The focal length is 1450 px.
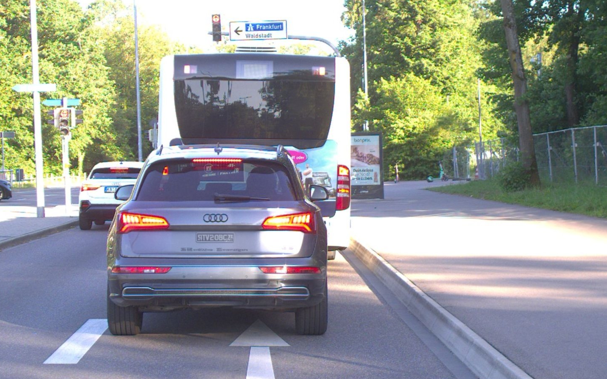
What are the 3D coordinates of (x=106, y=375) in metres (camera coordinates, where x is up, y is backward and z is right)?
(-1.30, -10.14, -1.38)

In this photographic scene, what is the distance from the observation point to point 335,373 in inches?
408

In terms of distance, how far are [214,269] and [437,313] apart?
2.82m

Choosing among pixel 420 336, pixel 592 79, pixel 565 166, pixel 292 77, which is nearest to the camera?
pixel 420 336

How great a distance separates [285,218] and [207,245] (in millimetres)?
669

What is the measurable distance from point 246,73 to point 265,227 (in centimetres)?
718

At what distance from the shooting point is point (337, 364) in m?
10.8

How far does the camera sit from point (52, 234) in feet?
95.6

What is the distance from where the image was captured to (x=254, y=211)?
1173 centimetres

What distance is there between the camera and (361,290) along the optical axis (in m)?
16.8

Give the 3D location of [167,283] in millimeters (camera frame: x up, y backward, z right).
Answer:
(-749, -11548, -1089)

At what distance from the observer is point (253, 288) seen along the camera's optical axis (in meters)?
11.5

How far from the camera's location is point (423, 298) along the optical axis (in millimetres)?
14840

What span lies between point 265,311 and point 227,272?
64cm

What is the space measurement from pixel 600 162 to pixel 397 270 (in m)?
31.8

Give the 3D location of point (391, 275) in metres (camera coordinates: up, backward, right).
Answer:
(-1.09, -18.50, 1.12)

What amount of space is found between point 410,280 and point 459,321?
173 inches

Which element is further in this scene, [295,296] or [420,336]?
[420,336]

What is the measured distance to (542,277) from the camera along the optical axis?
1597cm

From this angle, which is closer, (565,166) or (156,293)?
(156,293)

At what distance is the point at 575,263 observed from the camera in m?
17.5

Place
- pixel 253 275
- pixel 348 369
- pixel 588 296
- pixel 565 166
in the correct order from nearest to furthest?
pixel 348 369 < pixel 253 275 < pixel 588 296 < pixel 565 166
